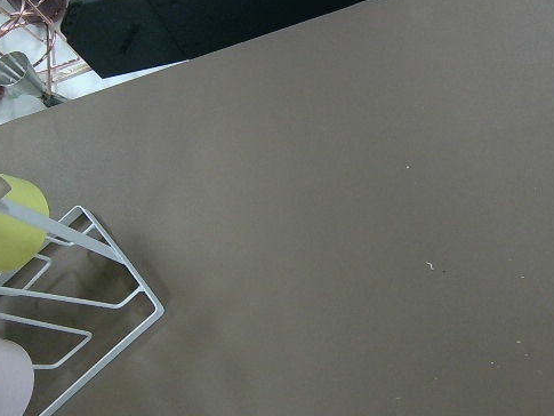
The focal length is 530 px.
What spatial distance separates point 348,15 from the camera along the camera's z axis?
506 mm

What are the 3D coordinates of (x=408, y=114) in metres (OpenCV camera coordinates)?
(0.115, -0.082, 0.463)

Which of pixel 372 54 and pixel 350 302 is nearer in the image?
pixel 350 302

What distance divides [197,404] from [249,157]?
0.213 m

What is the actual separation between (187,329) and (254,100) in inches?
8.52

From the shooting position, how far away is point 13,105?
2.230 feet

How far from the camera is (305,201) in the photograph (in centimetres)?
45.8

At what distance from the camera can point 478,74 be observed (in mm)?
461

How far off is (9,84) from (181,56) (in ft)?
0.590

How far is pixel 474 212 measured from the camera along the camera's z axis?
0.425 metres

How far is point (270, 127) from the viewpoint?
488 millimetres

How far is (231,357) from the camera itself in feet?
1.411

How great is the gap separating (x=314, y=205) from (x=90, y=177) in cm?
21.7

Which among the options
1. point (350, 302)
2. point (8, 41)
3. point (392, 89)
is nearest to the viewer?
point (350, 302)

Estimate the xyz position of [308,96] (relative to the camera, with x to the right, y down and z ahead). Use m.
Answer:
(0.030, -0.103, 0.489)

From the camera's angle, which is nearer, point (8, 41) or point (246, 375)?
point (246, 375)

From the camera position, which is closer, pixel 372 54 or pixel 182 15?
pixel 372 54

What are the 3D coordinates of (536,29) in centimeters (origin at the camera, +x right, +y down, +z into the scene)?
(23.0, -15.9, 46.3)

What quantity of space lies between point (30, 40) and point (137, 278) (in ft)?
1.385

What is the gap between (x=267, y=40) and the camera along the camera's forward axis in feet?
1.695

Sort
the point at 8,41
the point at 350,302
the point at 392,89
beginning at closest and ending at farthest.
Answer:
the point at 350,302
the point at 392,89
the point at 8,41

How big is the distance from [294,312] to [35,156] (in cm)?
30.2

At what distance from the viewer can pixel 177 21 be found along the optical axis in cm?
54.7
